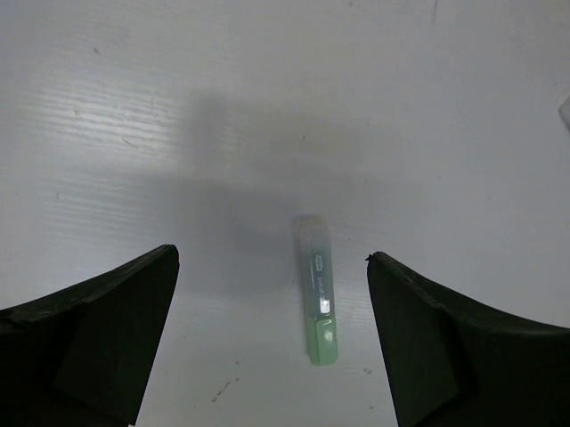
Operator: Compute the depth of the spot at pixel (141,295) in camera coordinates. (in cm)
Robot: 11.4 centimetres
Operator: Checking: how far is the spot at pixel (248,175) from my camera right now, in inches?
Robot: 9.6 inches
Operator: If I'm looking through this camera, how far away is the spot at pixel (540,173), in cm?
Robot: 30.5 centimetres
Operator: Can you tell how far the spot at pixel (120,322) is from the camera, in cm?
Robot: 10.1 centimetres
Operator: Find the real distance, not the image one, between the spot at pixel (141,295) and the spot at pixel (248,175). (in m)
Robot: 0.144 metres
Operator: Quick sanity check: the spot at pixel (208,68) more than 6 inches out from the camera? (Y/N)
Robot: Y
